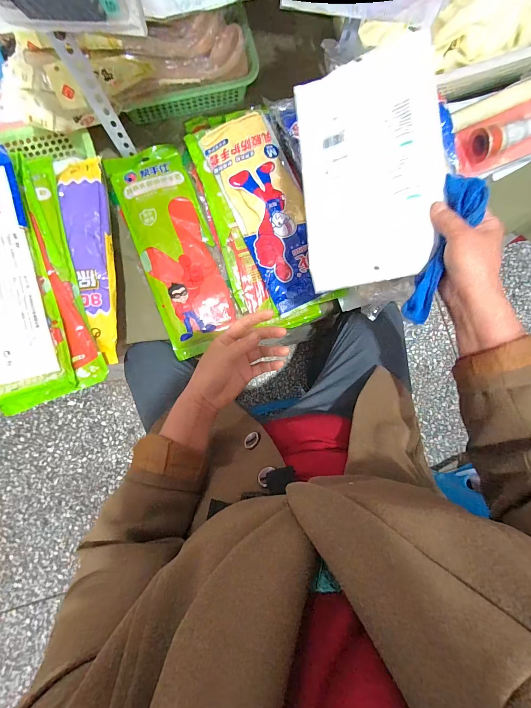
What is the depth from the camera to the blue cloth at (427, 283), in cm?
34.7
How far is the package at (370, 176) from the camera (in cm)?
39.4
